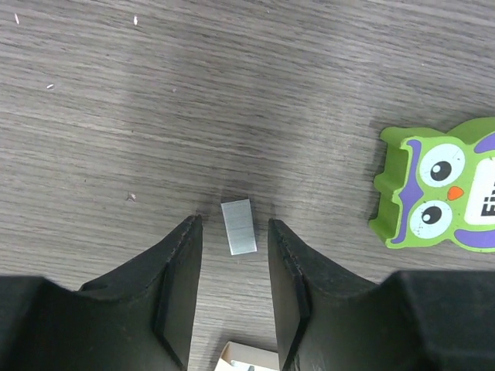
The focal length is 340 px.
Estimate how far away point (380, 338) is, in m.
0.038
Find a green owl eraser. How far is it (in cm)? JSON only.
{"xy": [463, 183], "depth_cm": 13.3}
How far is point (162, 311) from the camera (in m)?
0.072
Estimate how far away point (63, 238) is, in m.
0.154
